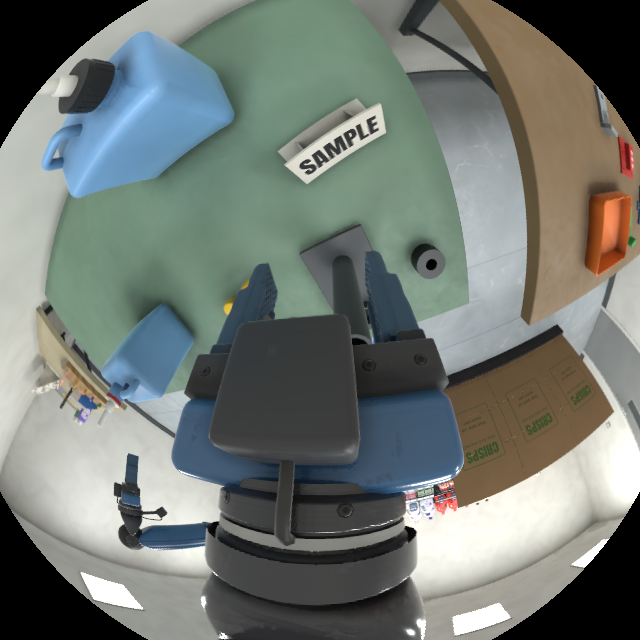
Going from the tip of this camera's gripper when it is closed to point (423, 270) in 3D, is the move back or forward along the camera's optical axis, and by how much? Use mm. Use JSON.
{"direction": "forward", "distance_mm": 139}

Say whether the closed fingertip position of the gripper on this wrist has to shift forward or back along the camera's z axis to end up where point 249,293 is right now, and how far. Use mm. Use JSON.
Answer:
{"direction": "back", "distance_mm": 32}

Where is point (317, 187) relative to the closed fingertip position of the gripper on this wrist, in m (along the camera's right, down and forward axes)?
(-0.002, -0.145, 0.104)

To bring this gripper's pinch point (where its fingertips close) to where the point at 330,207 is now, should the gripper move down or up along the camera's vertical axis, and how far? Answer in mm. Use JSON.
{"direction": "up", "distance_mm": 121}

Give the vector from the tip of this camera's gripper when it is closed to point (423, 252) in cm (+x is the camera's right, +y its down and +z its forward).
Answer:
(14.9, -6.2, 12.4)

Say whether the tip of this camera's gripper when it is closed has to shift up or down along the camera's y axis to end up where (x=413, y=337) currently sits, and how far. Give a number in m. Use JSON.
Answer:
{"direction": "down", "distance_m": 0.041}

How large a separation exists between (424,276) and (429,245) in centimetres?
4.9

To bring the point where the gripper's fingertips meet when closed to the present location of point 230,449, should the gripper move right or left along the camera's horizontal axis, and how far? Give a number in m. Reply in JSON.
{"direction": "left", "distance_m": 0.017}

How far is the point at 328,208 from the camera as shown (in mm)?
276

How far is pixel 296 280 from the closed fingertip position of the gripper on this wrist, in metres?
0.197

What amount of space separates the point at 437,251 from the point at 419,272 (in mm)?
42

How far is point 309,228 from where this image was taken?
11.59 inches

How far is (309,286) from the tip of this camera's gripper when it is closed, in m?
0.199

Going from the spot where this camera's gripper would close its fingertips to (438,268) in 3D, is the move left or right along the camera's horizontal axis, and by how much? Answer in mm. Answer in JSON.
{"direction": "right", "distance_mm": 179}

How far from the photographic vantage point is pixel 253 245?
0.311m

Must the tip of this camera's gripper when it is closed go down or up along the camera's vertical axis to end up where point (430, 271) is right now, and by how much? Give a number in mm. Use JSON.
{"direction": "up", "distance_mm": 38}

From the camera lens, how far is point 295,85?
0.165 metres

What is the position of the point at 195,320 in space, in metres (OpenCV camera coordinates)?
(-0.259, 0.001, 0.405)

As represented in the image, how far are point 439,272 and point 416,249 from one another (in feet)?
0.163

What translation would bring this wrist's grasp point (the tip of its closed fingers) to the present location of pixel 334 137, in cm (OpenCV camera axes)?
(1.7, -16.6, 2.7)
